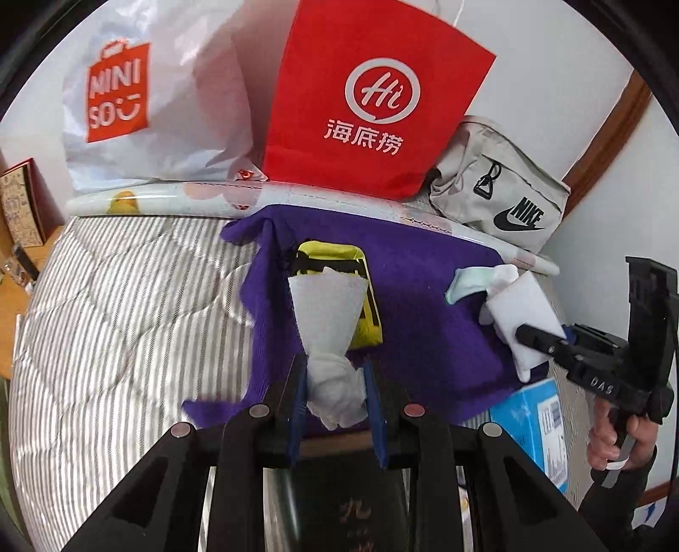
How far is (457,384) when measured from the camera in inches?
9.21

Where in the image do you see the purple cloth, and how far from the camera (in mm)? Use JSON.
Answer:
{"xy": [429, 323], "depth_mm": 269}

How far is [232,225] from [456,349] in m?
0.269

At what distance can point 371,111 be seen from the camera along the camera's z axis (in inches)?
9.45

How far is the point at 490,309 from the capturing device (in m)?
0.214

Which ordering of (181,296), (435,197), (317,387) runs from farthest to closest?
(435,197) > (181,296) > (317,387)

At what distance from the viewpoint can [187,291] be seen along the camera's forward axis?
0.694 ft

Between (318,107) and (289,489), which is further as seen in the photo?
(318,107)

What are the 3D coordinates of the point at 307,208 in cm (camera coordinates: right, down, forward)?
(-2.8, -8.8, 25.4)

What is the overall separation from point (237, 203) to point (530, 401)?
0.359 metres

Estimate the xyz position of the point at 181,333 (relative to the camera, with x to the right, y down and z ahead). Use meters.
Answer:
(-0.130, 0.033, 0.191)

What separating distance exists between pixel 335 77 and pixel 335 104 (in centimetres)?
3.5

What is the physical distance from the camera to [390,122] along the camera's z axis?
0.833ft

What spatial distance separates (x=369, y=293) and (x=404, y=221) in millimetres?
114

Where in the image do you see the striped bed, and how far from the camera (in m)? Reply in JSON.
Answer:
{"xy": [119, 323], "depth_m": 0.173}

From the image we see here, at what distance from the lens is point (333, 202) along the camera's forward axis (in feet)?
0.883

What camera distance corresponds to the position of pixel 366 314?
223mm

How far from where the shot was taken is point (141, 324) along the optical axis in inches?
7.14

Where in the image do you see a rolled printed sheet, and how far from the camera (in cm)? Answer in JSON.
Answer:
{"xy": [170, 200], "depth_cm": 22.1}

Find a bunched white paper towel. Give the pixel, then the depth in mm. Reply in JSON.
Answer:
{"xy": [329, 323], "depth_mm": 116}

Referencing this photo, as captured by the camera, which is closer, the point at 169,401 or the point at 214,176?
the point at 169,401
